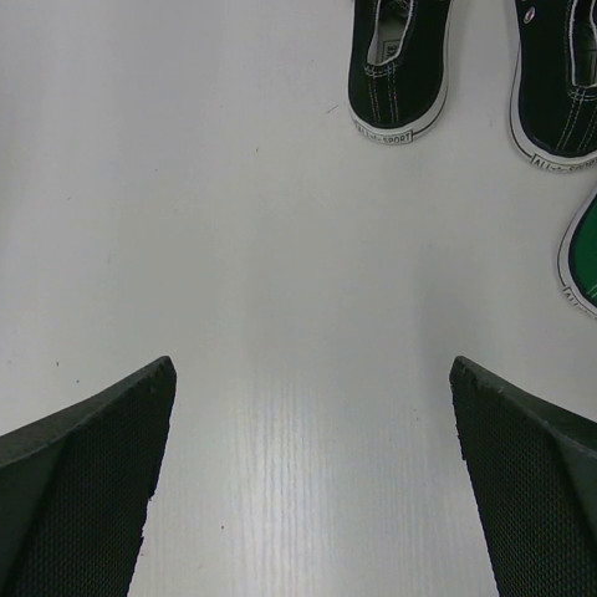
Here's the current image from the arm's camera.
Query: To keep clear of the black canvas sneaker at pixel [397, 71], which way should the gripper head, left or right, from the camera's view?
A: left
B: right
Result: A
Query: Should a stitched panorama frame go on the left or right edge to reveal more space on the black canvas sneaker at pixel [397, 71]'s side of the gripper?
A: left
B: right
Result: B
